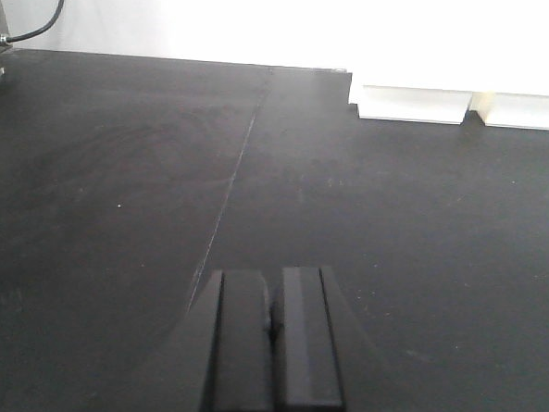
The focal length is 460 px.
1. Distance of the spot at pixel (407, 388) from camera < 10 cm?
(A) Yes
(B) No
B
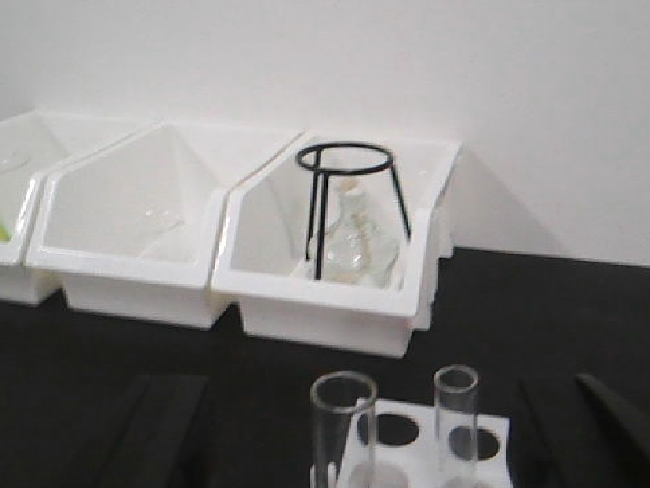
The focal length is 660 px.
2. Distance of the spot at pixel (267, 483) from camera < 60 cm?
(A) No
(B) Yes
B
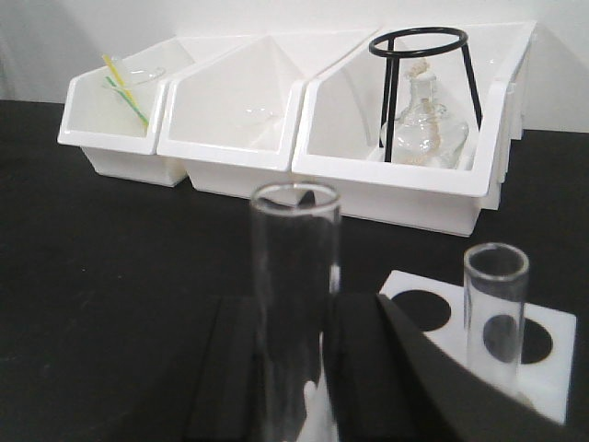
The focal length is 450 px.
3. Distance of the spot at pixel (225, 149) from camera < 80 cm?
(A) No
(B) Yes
B
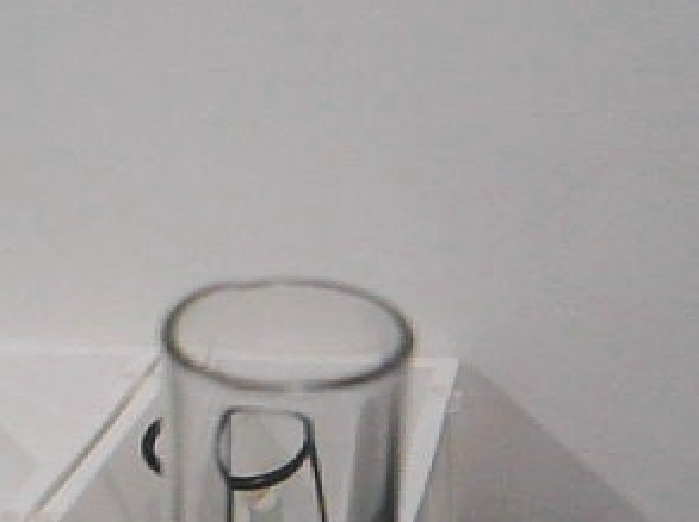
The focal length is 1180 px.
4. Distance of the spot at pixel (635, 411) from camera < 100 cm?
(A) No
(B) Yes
B
